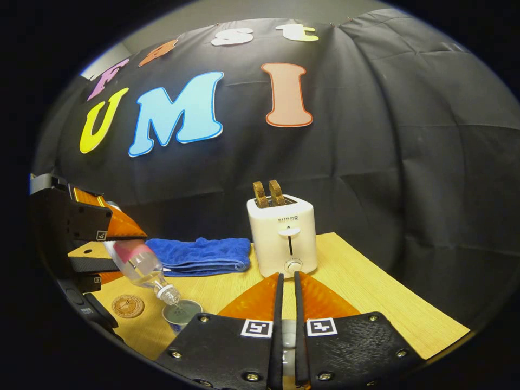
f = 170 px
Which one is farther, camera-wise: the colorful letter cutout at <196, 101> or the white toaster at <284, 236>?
the colorful letter cutout
